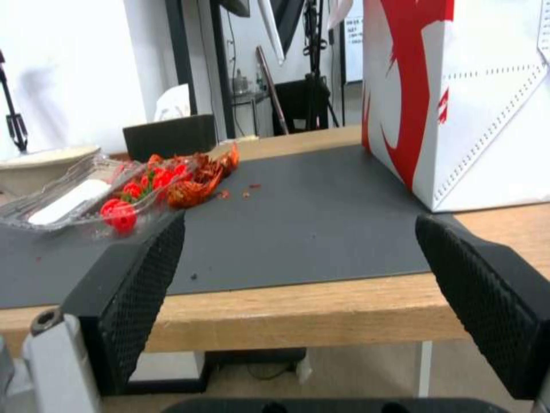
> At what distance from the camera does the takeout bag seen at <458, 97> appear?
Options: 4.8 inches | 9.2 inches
9.2 inches
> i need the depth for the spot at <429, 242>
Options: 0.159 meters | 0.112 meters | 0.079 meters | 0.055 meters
0.112 meters
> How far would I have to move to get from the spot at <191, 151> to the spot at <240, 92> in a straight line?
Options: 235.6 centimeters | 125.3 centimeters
125.3 centimeters
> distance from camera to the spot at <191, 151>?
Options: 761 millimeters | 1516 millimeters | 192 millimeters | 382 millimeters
761 millimeters
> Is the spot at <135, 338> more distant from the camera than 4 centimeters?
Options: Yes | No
Yes
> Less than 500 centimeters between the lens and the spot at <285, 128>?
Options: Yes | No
Yes
